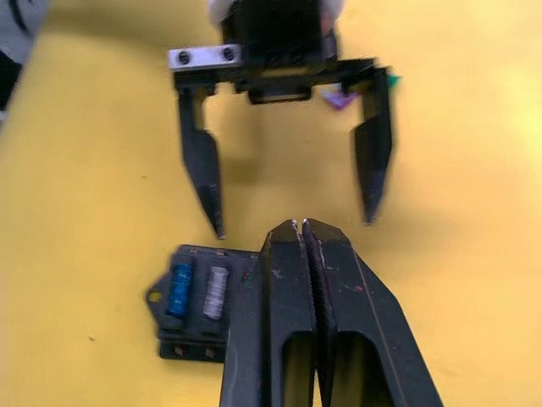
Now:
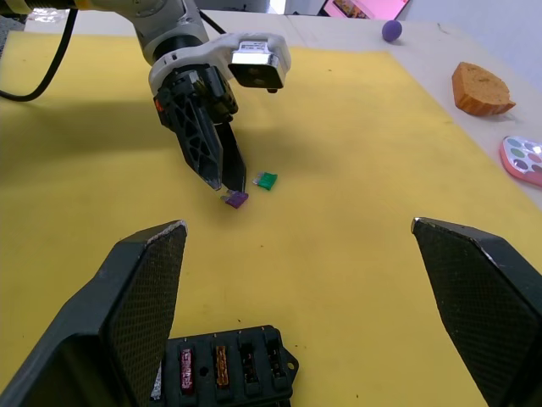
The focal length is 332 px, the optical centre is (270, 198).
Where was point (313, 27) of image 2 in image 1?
out of view
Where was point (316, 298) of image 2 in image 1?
[420, 244]
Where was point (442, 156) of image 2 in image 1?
out of view
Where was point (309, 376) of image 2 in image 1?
hidden
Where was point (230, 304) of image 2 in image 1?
hidden
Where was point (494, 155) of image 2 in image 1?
out of view
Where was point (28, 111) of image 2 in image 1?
out of view
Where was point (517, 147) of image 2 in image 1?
out of view
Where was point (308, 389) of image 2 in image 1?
hidden
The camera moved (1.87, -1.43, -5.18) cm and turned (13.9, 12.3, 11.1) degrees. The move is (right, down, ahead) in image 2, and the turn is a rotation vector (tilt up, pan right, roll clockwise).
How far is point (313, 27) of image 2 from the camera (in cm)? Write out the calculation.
In image 1: out of view, so can't triangulate
Depth: about 61.5 cm
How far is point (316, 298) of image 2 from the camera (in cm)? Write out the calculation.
In image 1: (420, 244)
Lens distortion: small
With the camera's turn undone = (420, 244) rotated by (-13.9, -12.3, -11.1) degrees = (360, 300)
Parallax in x = 360 - 316 = 44 px
Pixels from centre = 360 - 270 = 90 px
Depth = (focal length * move right - pixels from centre * move ahead) / parallax = (332 * 1.87 - 90 * (-5.18)) / 44 = (620.84 - (-466.2)) / 44 = 1087.04 / 44 = 24.7 cm
